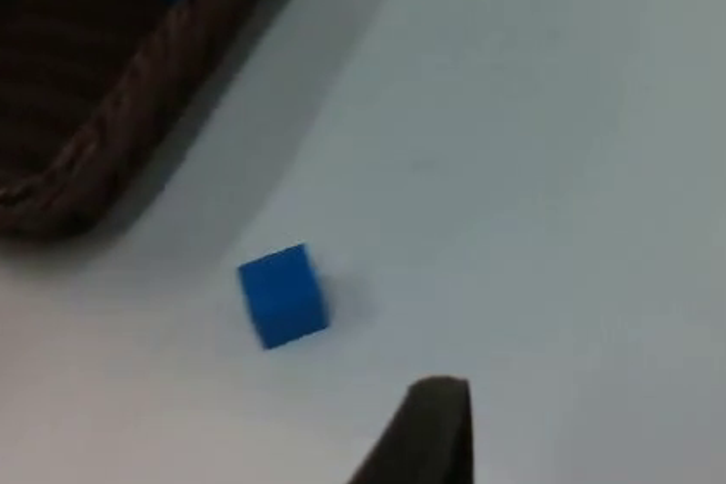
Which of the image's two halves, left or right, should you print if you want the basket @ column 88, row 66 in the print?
left
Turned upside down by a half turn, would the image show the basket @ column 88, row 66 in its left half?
no
